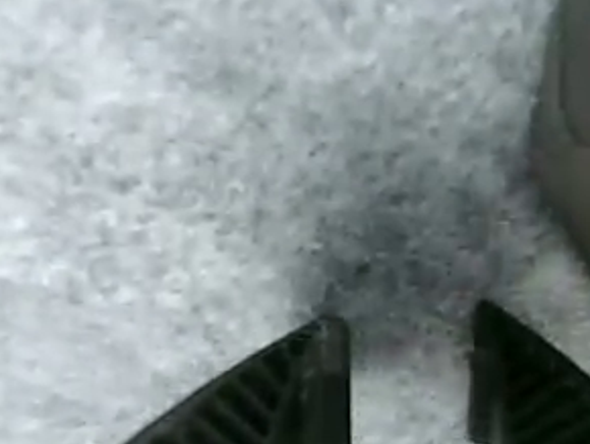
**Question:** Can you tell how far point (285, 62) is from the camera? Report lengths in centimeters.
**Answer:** Approximately 8.6cm.

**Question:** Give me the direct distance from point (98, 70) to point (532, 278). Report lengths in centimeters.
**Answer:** Roughly 5.2cm in a straight line.

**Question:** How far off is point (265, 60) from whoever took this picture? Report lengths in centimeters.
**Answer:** Depth: 8.6cm.

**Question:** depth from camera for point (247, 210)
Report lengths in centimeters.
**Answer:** The camera is 9.9cm from point (247, 210).

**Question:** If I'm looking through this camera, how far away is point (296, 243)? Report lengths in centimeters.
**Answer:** Approximately 10.2cm.

